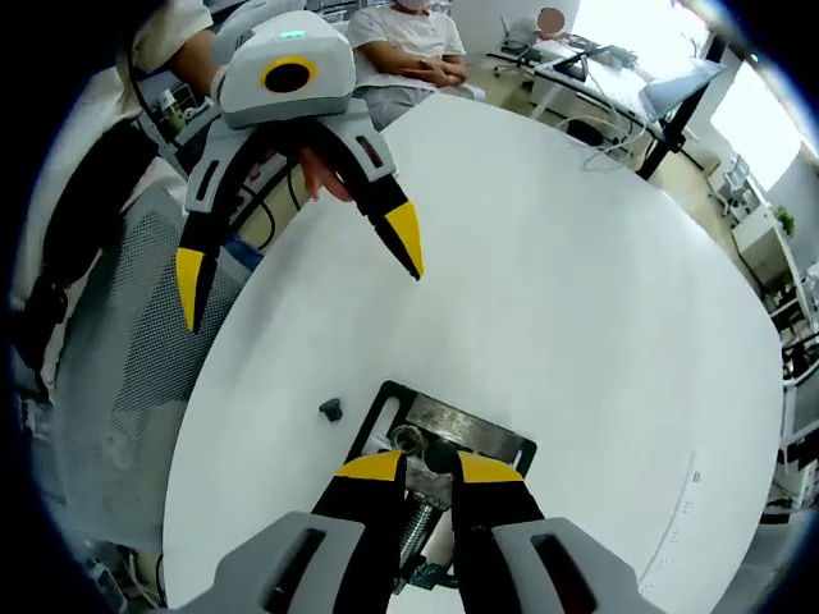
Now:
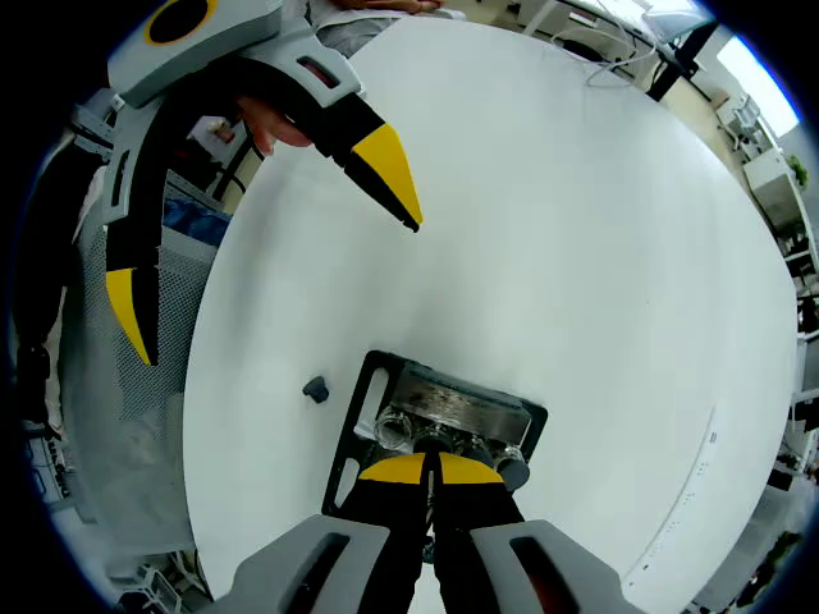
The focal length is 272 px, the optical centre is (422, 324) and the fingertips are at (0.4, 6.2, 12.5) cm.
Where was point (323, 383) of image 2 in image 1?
[339, 404]
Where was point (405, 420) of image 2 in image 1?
[417, 432]
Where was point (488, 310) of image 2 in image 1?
[486, 353]
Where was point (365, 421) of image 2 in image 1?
[377, 436]
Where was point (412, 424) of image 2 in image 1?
[423, 437]
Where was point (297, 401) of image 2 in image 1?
[311, 416]
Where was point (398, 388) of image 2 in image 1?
[412, 408]
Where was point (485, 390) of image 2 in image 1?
[483, 418]
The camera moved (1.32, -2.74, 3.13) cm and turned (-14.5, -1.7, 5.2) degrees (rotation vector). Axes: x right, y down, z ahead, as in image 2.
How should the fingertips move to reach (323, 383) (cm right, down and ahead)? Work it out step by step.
Match in image 1: (339, 404)
Lens distortion: small
Without the rotation = (339, 404) rotated by (14.5, 1.7, -5.2) degrees = (355, 339)
Shift in y = 339 - 383 = -44 px
Pixels from centre = 339 - 324 = 15 px
Depth = (focal length × move down - pixels from centre × move ahead) / shift = (272 × (-2.74) - 15 × 3.13) / (-44) = (-745.28 - 46.95) / (-44) = -792.23 / (-44) = 18.0 cm
Right of the camera ≈ -7.0 cm
Down from the camera ≈ 4.2 cm
From the fingertips = (right, down, depth) - fingertips = (-7.0, 4.2, 18.0) - (0.4, 6.2, 12.5) = (-7.4, -2.0, 5.5) cm
Between the fingers? no
